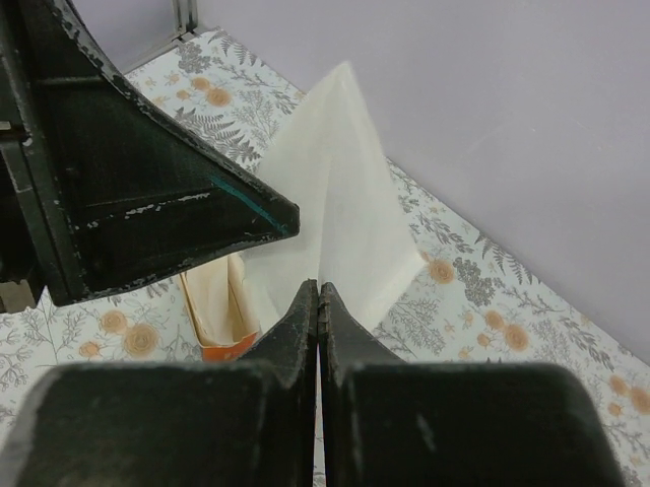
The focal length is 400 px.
Between the spot at <544, 289> and the spot at <175, 130>, the one closer to the camera is the spot at <175, 130>.
The depth at the spot at <639, 132> is 44.1 cm.
The camera's distance to the spot at <472, 186> is greater than its distance to the spot at <623, 210> by 11.7 cm.
Going straight from the spot at <76, 256> to the spot at <623, 210> covers 60.6 cm.
The depth at the spot at <76, 256> is 11.5 cm.
From the lens, the spot at <15, 273> is about 10.7 cm away.
